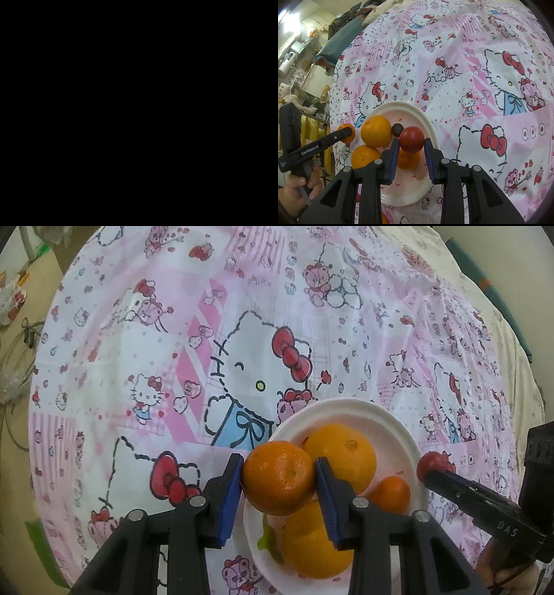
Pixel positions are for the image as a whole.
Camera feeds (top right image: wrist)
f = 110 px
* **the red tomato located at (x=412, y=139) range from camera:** 11cm.
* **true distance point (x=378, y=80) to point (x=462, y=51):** 22cm.
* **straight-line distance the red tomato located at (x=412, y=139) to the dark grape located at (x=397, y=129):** 8cm.
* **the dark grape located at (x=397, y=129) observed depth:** 19cm.
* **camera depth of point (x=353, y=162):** 17cm.
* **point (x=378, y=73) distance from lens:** 28cm.
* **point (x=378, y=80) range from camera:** 27cm.
